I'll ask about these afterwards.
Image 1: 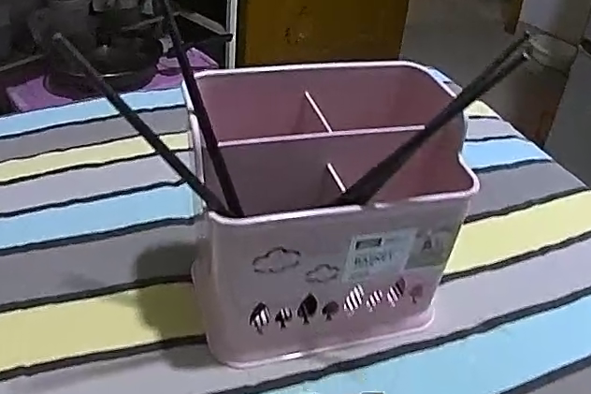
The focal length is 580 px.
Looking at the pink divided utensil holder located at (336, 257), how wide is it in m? 0.141
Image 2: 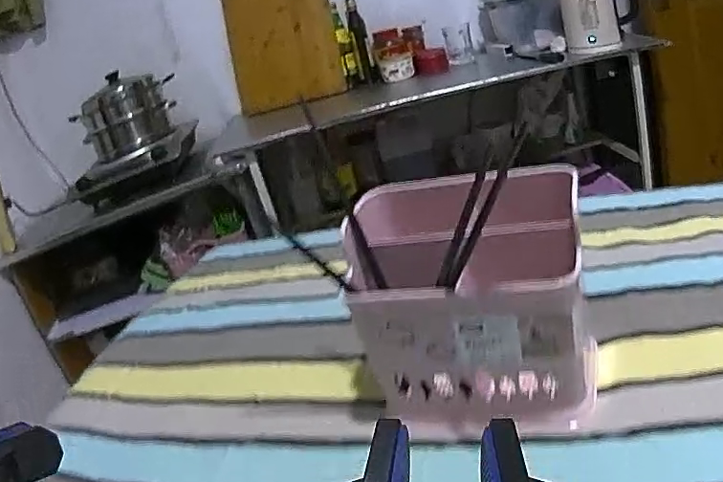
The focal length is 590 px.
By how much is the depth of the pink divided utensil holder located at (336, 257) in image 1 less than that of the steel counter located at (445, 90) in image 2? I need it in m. 1.020
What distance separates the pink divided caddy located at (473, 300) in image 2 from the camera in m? 0.330
